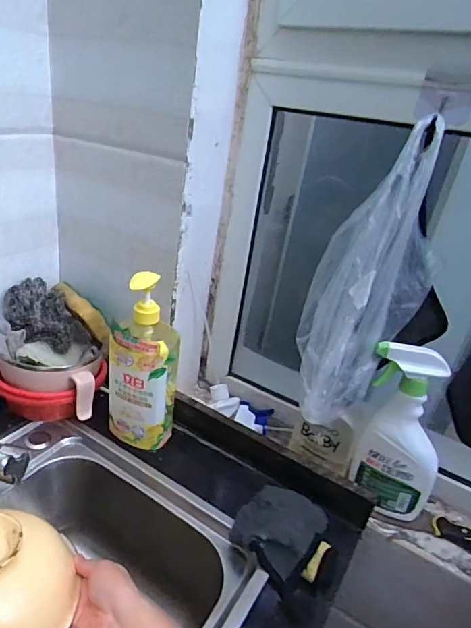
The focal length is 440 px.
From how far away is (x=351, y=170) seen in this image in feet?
3.456

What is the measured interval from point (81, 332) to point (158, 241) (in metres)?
0.212

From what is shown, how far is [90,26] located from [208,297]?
0.417 m

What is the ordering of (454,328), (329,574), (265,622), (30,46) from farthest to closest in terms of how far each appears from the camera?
1. (454,328)
2. (30,46)
3. (329,574)
4. (265,622)

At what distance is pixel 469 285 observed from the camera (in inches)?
42.10

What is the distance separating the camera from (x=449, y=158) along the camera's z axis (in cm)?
82.1

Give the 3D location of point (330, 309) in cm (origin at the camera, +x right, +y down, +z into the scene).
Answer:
(11.5, -0.4, 56.1)

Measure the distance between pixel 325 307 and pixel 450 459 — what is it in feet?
1.553

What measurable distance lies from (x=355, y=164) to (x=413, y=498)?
72.5 centimetres

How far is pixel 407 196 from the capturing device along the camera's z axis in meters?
0.513

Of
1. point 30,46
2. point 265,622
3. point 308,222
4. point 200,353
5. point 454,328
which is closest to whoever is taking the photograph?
point 265,622

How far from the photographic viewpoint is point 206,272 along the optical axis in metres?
0.723

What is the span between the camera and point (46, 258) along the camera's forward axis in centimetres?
73.5

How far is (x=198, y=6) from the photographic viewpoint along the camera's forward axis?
500mm

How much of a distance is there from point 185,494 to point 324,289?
0.330 meters

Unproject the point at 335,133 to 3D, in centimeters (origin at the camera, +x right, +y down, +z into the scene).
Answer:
(23.1, -42.9, 110.2)

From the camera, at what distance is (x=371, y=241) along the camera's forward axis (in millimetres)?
529

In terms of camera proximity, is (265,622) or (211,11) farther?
(211,11)

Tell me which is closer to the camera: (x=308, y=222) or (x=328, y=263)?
(x=328, y=263)

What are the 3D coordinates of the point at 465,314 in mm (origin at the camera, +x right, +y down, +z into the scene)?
(521, 4, 1067)

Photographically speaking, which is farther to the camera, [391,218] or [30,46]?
[30,46]

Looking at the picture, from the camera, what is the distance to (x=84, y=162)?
65.7 centimetres

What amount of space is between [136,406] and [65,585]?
238 millimetres
